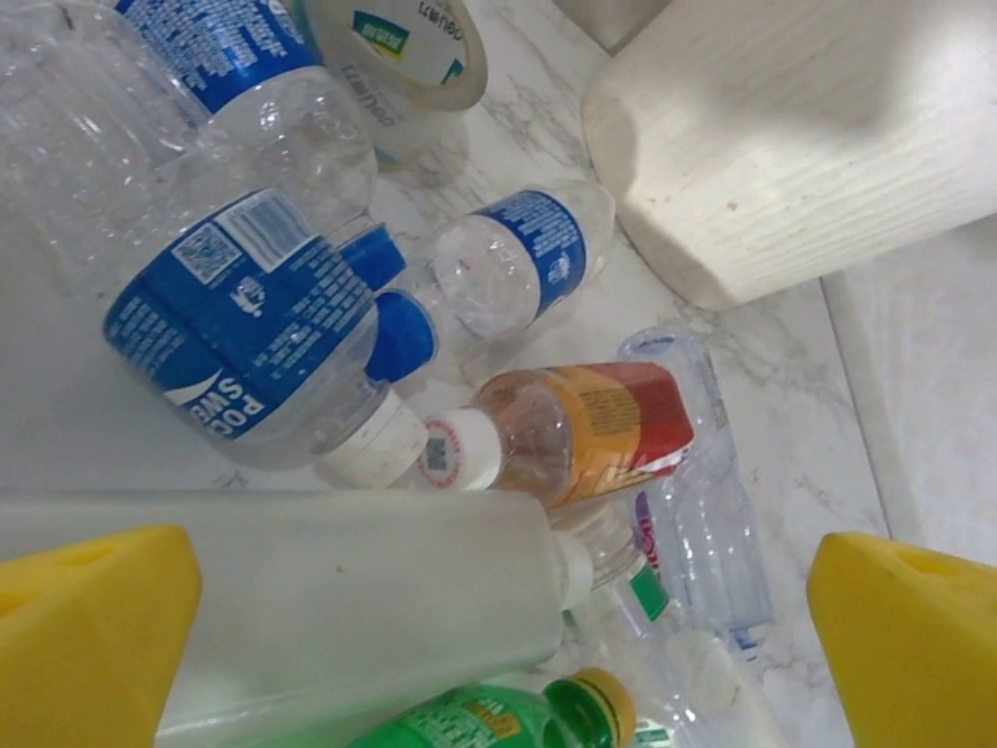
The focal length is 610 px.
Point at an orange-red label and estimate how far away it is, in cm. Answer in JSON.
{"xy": [631, 429], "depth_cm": 25.1}
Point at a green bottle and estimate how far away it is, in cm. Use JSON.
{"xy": [583, 709], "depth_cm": 21.1}
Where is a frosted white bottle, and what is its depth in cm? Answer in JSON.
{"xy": [348, 603], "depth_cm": 14.7}
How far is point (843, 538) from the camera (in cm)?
8.7
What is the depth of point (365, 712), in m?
0.150
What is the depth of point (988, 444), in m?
0.606
